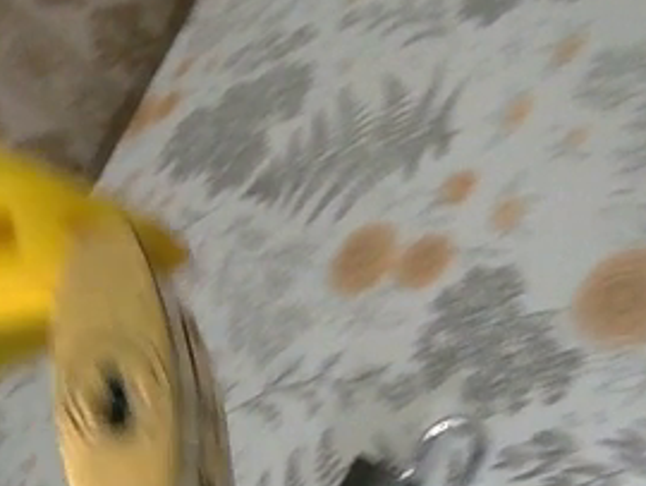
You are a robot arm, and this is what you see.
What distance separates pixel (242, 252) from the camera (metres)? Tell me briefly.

From the viewpoint of this photo, pixel (242, 252) is 0.544 m away.

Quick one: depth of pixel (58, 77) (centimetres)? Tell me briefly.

Relative to the camera, pixel (58, 77) sits at a depth of 82.3 cm.

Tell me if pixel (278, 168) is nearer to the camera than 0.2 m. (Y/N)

N

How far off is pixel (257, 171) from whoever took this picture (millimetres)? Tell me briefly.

Measured from the camera, pixel (257, 171) is 585 mm away.

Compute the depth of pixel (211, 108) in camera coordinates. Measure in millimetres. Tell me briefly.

In this image, the depth of pixel (211, 108) is roughly 681 mm.

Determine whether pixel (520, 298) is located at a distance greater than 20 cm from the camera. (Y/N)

Y

